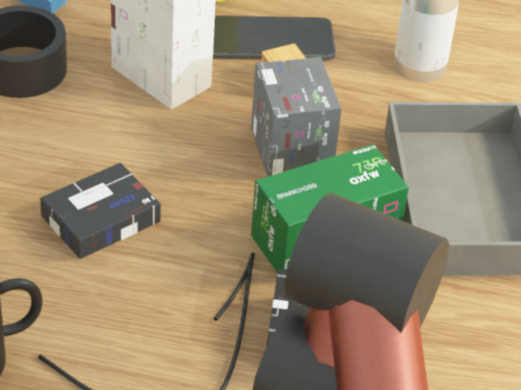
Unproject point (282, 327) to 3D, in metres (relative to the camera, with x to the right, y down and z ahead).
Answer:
(0.015, 0.095, 1.074)

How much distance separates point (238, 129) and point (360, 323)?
543 millimetres

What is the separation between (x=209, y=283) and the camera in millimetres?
1378

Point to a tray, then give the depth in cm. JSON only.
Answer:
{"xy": [462, 179], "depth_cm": 149.7}

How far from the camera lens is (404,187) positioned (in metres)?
1.381

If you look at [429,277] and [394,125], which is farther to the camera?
[394,125]

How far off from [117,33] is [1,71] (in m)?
0.126

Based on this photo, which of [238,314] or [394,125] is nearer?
[238,314]

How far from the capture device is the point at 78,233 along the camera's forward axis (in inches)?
54.29

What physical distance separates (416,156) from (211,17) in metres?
0.251

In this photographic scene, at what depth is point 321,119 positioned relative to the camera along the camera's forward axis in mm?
1441

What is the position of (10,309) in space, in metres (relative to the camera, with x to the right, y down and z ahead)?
(-0.223, 0.103, 1.341)

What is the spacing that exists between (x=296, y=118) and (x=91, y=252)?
9.17 inches

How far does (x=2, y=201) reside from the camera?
1.441 m

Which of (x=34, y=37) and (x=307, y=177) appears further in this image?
(x=34, y=37)

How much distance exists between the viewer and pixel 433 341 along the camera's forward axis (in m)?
1.343

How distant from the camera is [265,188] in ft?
4.491

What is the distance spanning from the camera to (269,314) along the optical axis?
1355 mm
